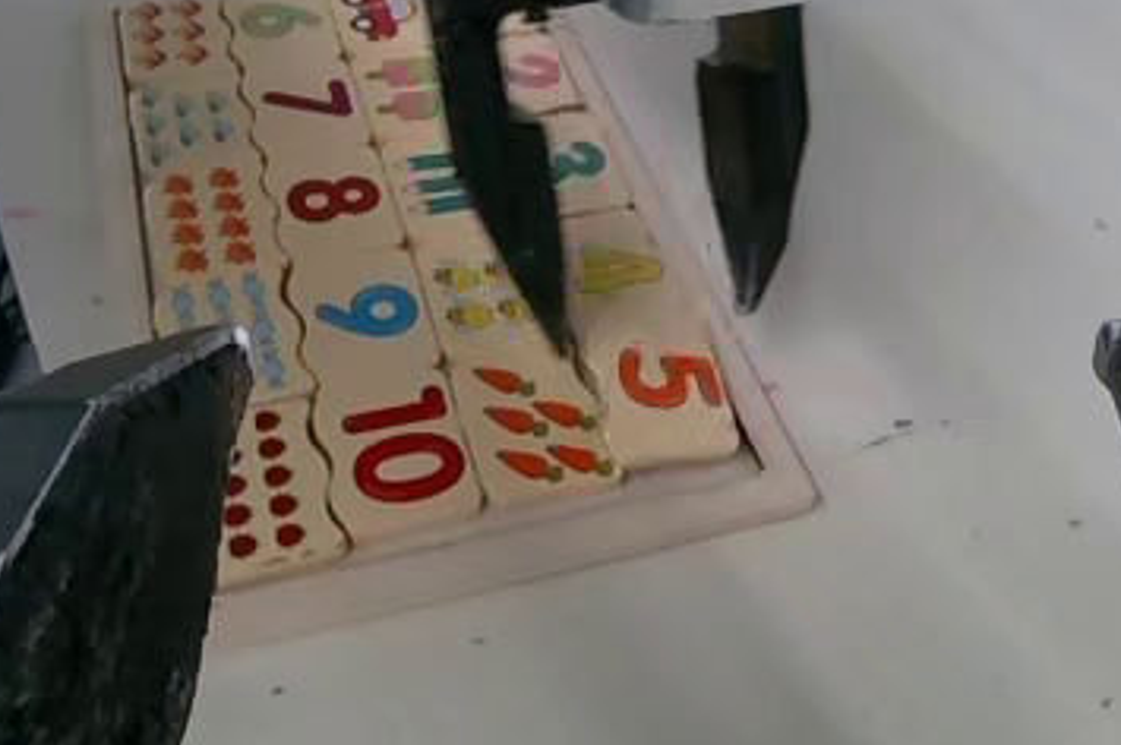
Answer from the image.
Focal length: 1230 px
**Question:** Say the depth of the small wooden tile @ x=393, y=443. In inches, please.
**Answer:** Roughly 9.5 inches.

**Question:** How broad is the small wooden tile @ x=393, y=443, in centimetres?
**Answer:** Something like 2.6 centimetres.

